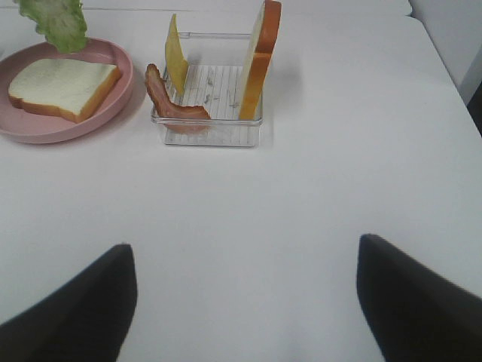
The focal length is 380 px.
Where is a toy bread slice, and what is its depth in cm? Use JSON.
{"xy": [65, 88], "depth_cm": 50.4}
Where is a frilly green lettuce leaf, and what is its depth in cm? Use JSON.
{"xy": [59, 19], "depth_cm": 47.0}
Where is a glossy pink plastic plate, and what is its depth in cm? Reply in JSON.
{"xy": [20, 126], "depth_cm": 49.1}
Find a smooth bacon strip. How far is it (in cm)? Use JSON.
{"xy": [166, 108], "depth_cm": 44.9}
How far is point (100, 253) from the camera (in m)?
0.38
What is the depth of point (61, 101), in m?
0.49
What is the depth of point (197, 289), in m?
0.35
